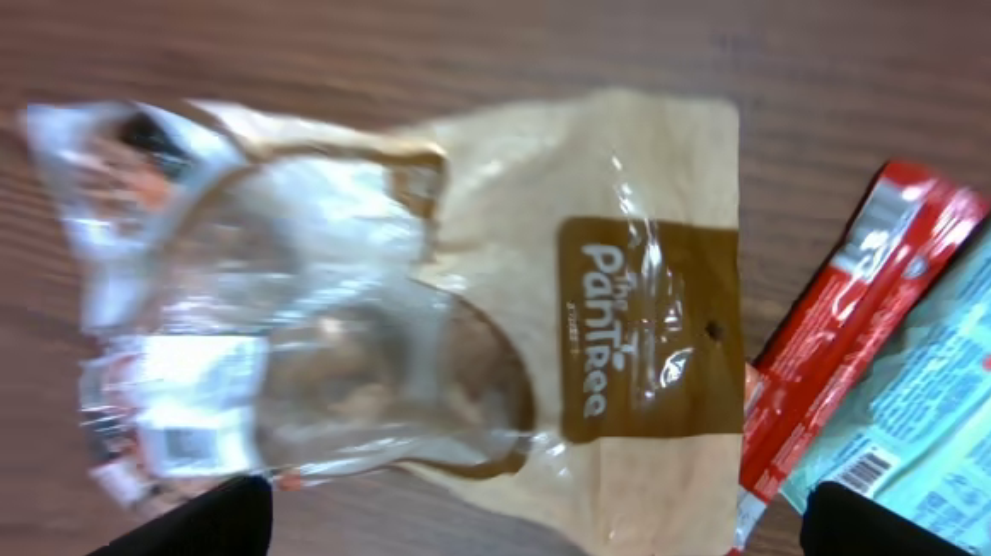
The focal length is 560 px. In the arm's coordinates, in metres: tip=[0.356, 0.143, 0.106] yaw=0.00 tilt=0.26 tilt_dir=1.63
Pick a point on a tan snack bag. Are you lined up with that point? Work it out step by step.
Tan snack bag: at (514, 324)
Where the gripper would land: (545, 376)
Offset right in the picture ≈ -0.010 m
Offset up in the picture ≈ 0.015 m
Picture right, in the arm's axes = (cos(yaw), sin(yaw)) = (cos(0.00), sin(0.00)) = (1.000, 0.000)
Picture up, in the arm's axes = (-sin(yaw), cos(yaw)) = (0.000, 1.000)
Move = offset right × picture right + offset up × picture up = -0.010 × (1.000, 0.000) + 0.015 × (0.000, 1.000) = (-0.010, 0.015) m
New position = tip + move = (0.356, 0.143) + (-0.010, 0.015) = (0.346, 0.158) m
Distance to move = √((-0.010)² + 0.015²) = 0.018 m
Lined up (within 0.02 m)? 0.018 < 0.02, so yes
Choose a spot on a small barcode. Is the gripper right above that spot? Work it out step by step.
Small barcode: at (853, 469)
Where the gripper would land: (545, 376)
Offset right in the picture ≈ 0.108 m
Offset up in the picture ≈ -0.038 m
Picture right, in the arm's axes = (cos(yaw), sin(yaw)) = (cos(0.00), sin(0.00)) = (1.000, 0.000)
Picture up, in the arm's axes = (-sin(yaw), cos(yaw)) = (0.000, 1.000)
Move = offset right × picture right + offset up × picture up = 0.108 × (1.000, 0.000) + (-0.038) × (0.000, 1.000) = (0.108, -0.038) m
New position = tip + move = (0.356, 0.143) + (0.108, -0.038) = (0.464, 0.105) m
Distance to move = √(0.108² + (-0.038)²) = 0.114 m
Lined up (within 0.02 m)? 0.114 ≥ 0.02, so no
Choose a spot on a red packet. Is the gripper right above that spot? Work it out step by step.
Red packet: at (845, 324)
Where the gripper would land: (545, 376)
Offset right in the picture ≈ 0.102 m
Offset up in the picture ≈ 0.013 m
Picture right, in the arm's axes = (cos(yaw), sin(yaw)) = (cos(0.00), sin(0.00)) = (1.000, 0.000)
Picture up, in the arm's axes = (-sin(yaw), cos(yaw)) = (0.000, 1.000)
Move = offset right × picture right + offset up × picture up = 0.102 × (1.000, 0.000) + 0.013 × (0.000, 1.000) = (0.102, 0.013) m
New position = tip + move = (0.356, 0.143) + (0.102, 0.013) = (0.458, 0.156) m
Distance to move = √(0.102² + 0.013²) = 0.103 m
Lined up (within 0.02 m)? 0.103 ≥ 0.02, so no
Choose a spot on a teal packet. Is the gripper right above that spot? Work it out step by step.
Teal packet: at (974, 393)
Where the gripper would land: (545, 376)
Offset right in the picture ≈ 0.141 m
Offset up in the picture ≈ -0.007 m
Picture right, in the arm's axes = (cos(yaw), sin(yaw)) = (cos(0.00), sin(0.00)) = (1.000, 0.000)
Picture up, in the arm's axes = (-sin(yaw), cos(yaw)) = (0.000, 1.000)
Move = offset right × picture right + offset up × picture up = 0.141 × (1.000, 0.000) + (-0.007) × (0.000, 1.000) = (0.141, -0.007) m
New position = tip + move = (0.356, 0.143) + (0.141, -0.007) = (0.497, 0.136) m
Distance to move = √(0.141² + (-0.007)²) = 0.141 m
Lined up (within 0.02 m)? 0.141 ≥ 0.02, so no
